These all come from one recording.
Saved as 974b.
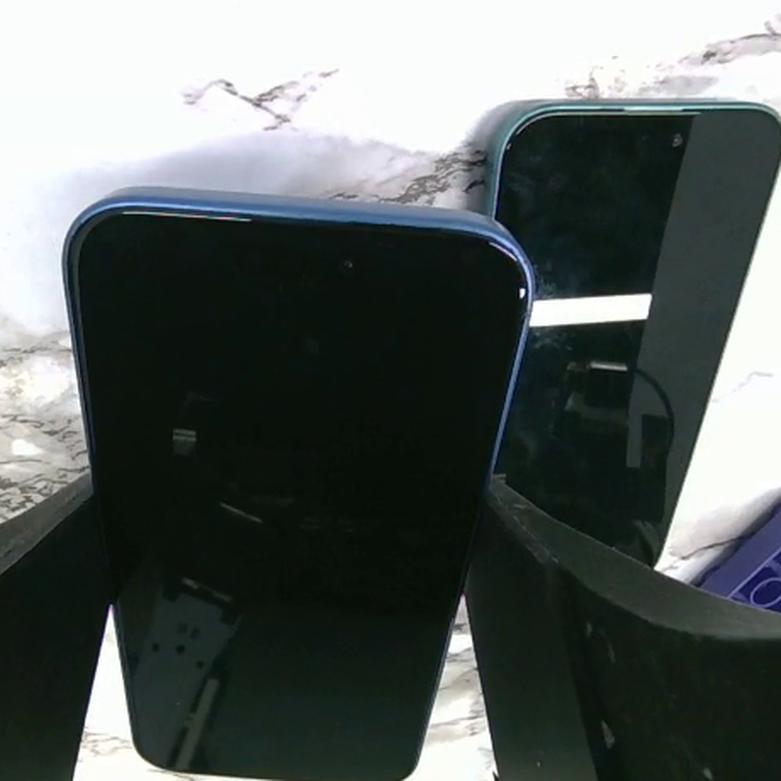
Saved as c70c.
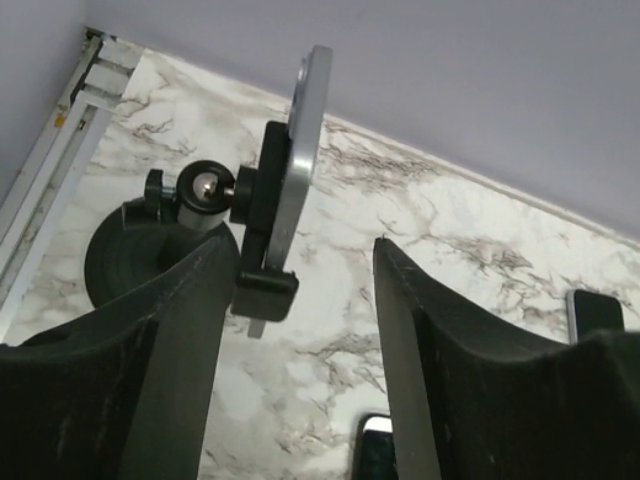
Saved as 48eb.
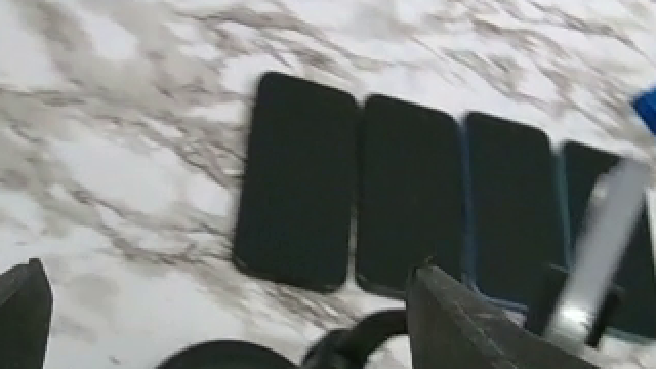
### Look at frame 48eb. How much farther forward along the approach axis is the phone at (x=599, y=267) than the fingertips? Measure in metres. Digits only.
0.024

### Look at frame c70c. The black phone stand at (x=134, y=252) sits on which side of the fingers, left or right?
left

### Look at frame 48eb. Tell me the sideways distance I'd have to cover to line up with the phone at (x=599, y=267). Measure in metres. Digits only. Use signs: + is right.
0.085

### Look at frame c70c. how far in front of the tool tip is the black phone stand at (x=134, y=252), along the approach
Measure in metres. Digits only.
0.107

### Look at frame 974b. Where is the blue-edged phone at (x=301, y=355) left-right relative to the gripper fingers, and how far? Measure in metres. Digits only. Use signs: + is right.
0.003

